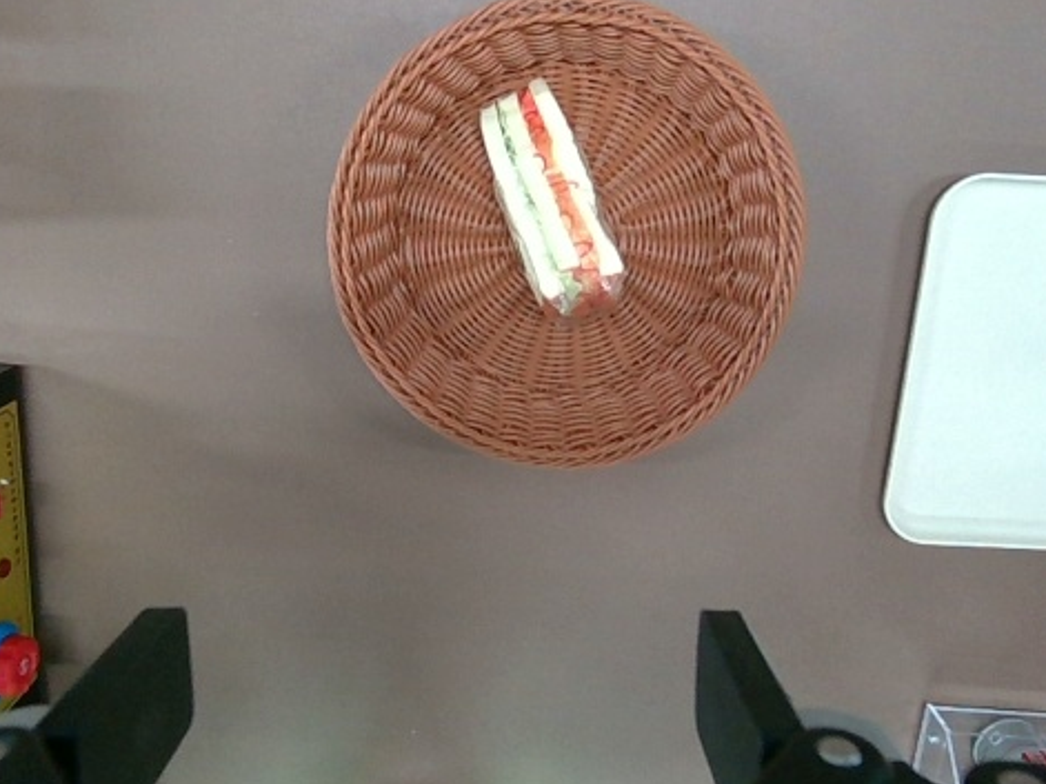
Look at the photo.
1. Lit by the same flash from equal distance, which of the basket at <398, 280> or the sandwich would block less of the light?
the sandwich
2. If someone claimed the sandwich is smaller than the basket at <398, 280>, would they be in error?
no
